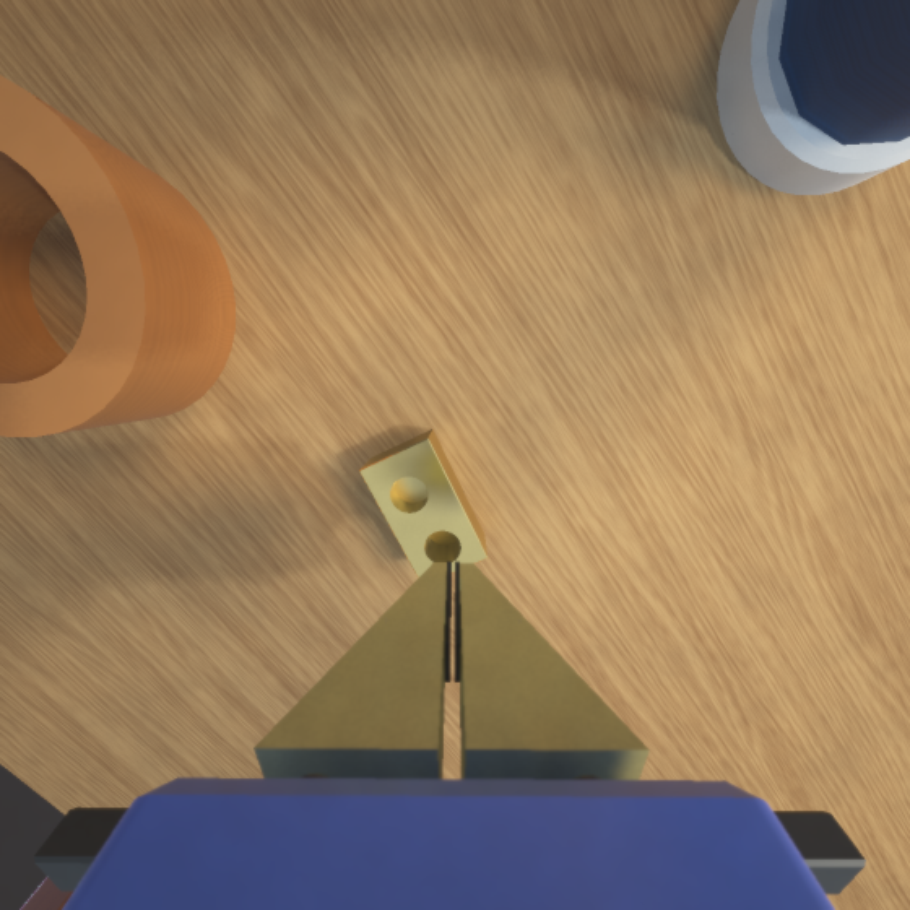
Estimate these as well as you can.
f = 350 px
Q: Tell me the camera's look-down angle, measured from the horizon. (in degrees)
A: Around 76°
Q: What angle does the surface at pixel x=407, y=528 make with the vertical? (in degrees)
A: Around 90°
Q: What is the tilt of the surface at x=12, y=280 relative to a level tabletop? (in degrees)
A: Around 90°
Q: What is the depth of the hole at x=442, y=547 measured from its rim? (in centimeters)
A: Around 1.9 cm
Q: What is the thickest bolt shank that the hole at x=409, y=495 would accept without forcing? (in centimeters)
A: Around 1.7 cm
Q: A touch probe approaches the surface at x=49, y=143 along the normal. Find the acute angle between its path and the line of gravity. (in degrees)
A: Around 0°
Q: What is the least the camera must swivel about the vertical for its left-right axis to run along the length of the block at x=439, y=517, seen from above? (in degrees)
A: Around 65°
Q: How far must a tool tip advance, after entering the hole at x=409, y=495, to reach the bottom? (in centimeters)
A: Around 1.2 cm
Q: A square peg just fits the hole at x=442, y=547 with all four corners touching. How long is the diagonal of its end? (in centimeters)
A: Around 1.7 cm
